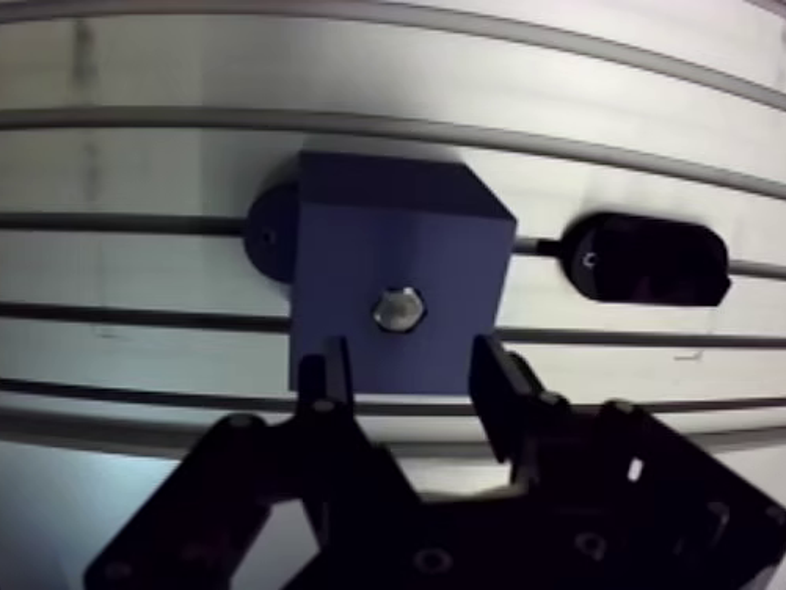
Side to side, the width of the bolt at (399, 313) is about 1.9 cm.
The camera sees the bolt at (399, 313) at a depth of 21.1 cm.
